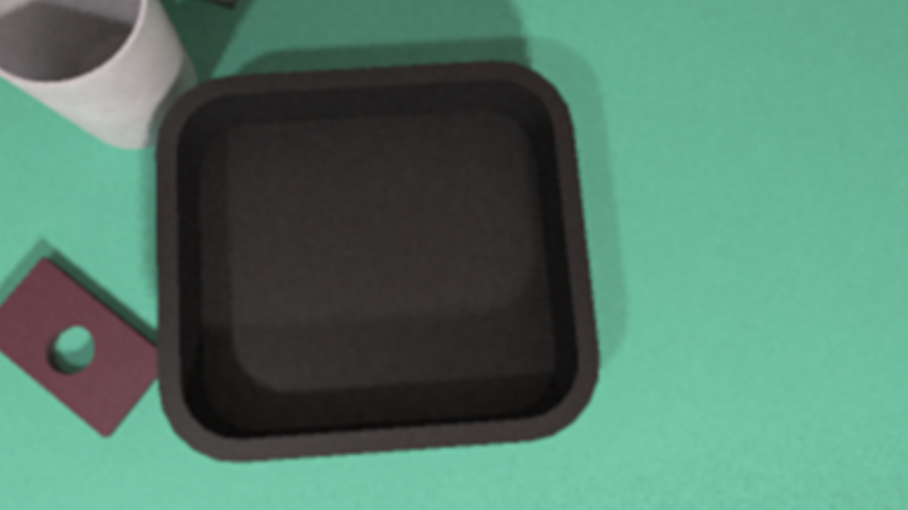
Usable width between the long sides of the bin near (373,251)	14 centimeters
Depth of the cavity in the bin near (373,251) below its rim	4 centimeters
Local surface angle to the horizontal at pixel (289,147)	0 degrees
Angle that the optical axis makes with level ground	81 degrees
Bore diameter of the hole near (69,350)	2 centimeters
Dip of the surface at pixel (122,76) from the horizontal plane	88 degrees
